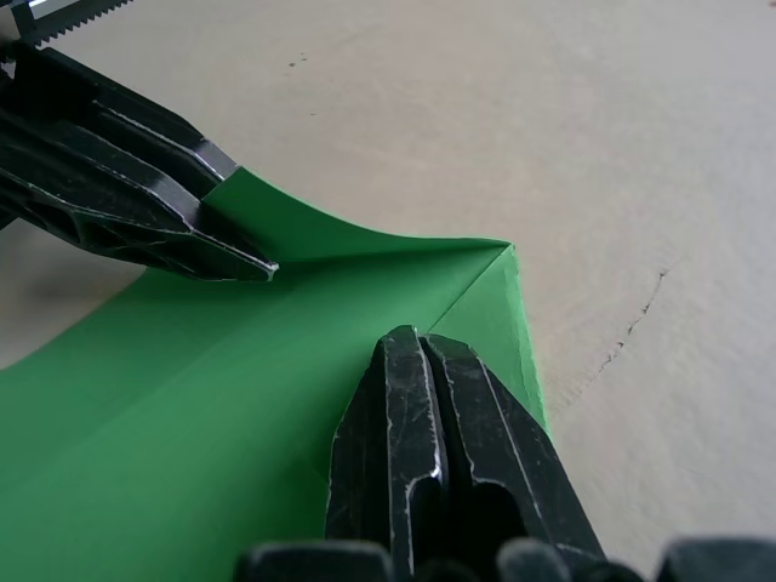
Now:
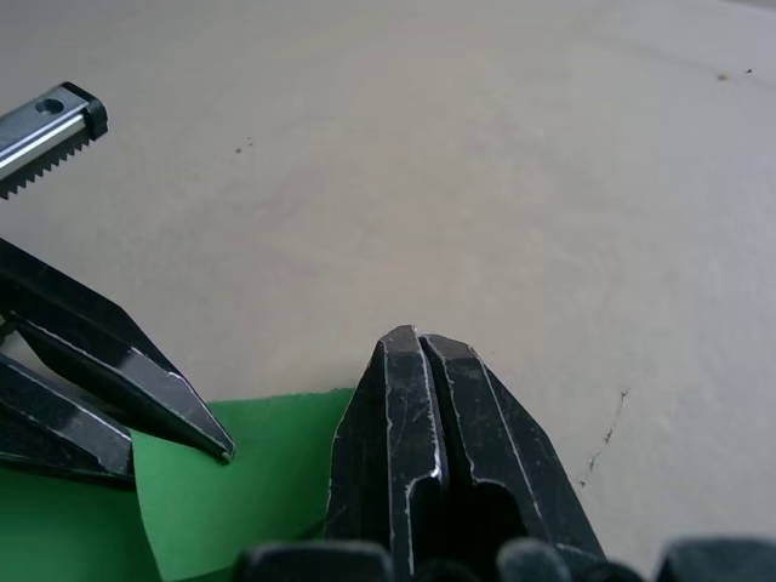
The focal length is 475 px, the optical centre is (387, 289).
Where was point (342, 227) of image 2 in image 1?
[395, 129]
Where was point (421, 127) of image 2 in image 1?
[472, 45]
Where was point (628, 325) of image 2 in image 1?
[670, 218]
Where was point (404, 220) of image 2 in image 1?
[455, 124]
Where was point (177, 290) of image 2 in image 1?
hidden
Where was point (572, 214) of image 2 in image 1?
[620, 123]
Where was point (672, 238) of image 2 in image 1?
[717, 146]
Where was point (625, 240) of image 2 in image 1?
[670, 147]
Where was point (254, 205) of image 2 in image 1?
[309, 108]
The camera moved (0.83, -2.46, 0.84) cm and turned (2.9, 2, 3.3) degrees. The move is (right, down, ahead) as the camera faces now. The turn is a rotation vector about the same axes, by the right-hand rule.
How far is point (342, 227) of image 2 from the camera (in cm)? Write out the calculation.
In image 1: (395, 129)
Lens distortion: small
Corrected for the turn = (395, 129) rotated by (-2.9, -2, -3.3) degrees = (370, 156)
Shift in y = 156 - 227 = -71 px
Pixels from centre = 156 - 289 = -133 px
Depth = (focal length * move down - pixels from centre * move ahead) / shift = (475 * (-2.46) - (-133) * 0.84) / (-71) = (-1168.5 - (-111.72)) / (-71) = -1056.78 / (-71) = 14.9 cm
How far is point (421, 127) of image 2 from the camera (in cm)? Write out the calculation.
In image 1: (472, 45)
Lens distortion: small
Corrected for the turn = (472, 45) rotated by (-2.9, -2, -3.3) degrees = (440, 72)
Shift in y = 72 - 127 = -55 px
Pixels from centre = 72 - 289 = -217 px
Depth = (focal length * move down - pixels from centre * move ahead) / shift = (475 * (-2.46) - (-217) * 0.84) / (-55) = (-1168.5 - (-182.28)) / (-55) = -986.22 / (-55) = 17.9 cm
